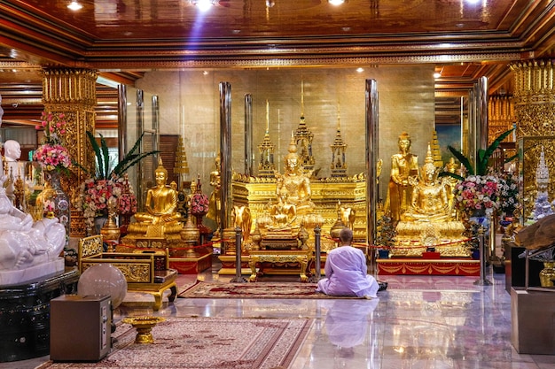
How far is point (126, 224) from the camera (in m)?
13.172
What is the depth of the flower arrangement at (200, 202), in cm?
1294.5
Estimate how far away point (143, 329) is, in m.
6.902
